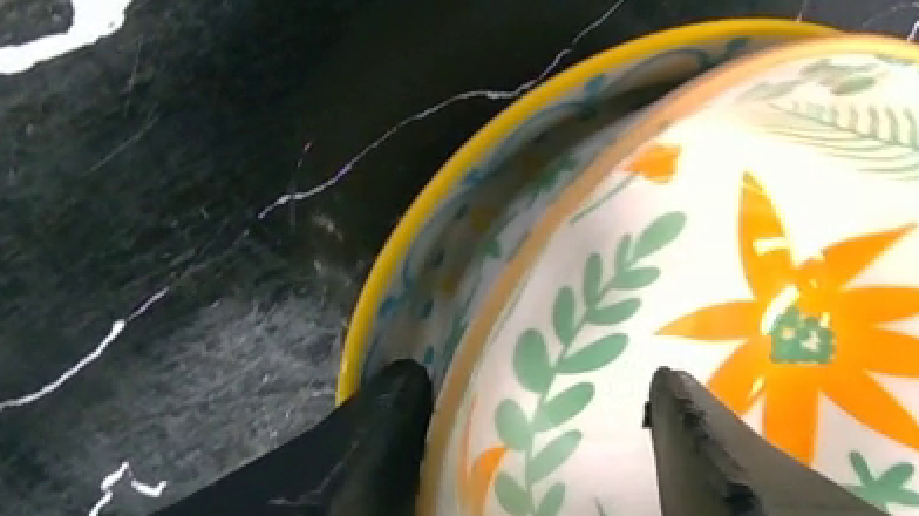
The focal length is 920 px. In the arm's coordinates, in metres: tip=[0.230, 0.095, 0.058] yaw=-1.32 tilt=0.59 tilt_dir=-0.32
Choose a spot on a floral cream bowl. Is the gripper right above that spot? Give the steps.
Floral cream bowl: at (828, 282)
Spot straight below the gripper: (461, 279)
Offset right in the picture ≈ 0.064 m
Offset up in the picture ≈ 0.006 m
Picture right, in the arm's axes = (cos(yaw), sin(yaw)) = (cos(-1.32), sin(-1.32)) = (0.248, -0.969)
Picture up, in the arm's axes = (-sin(yaw), cos(yaw)) = (0.969, 0.248)
Move = offset right × picture right + offset up × picture up = 0.064 × (0.248, -0.969) + 0.006 × (0.969, 0.248) = (0.022, -0.061) m
Goal = tip + move = (0.230, 0.095) + (0.022, -0.061) = (0.252, 0.034) m
Distance to move = √(0.022² + (-0.061)²) = 0.065 m
Lined up (within 0.02 m)? 0.065 ≥ 0.02, so no
